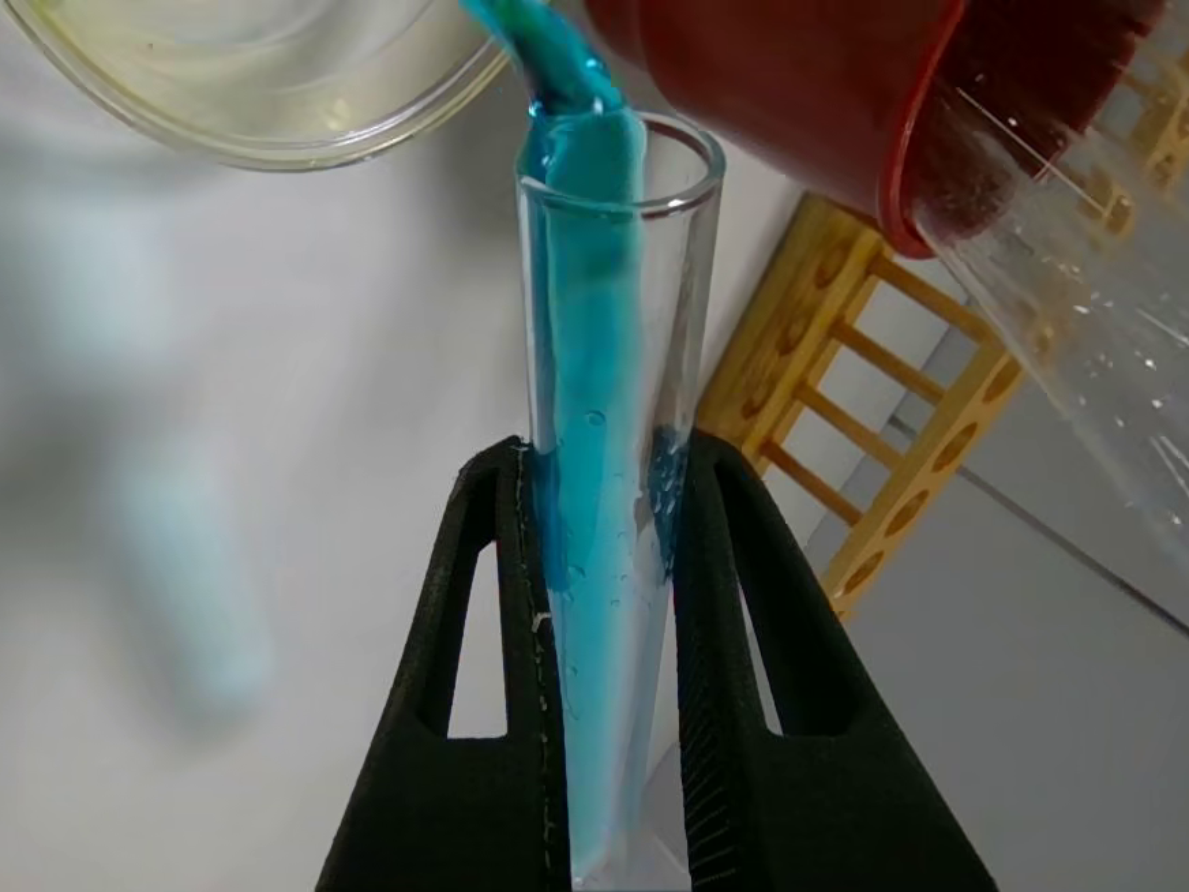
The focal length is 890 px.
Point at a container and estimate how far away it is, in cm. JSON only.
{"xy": [251, 96], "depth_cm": 16.2}
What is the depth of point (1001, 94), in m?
0.18
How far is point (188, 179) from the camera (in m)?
0.16
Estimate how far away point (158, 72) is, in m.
0.15
